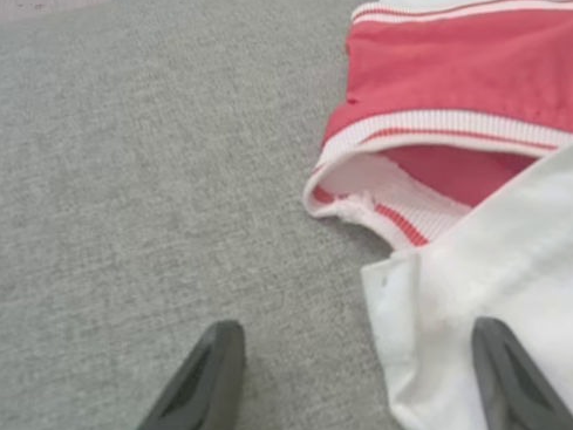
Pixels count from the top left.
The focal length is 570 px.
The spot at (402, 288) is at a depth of 10.3 centimetres.
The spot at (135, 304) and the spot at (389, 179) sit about 5.9 centimetres from each other.
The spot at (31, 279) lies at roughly 12.6 centimetres from the camera.
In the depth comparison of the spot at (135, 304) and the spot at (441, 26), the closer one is the spot at (135, 304).
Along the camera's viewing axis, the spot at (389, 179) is 12.7 centimetres out.
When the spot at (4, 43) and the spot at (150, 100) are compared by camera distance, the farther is the spot at (4, 43).
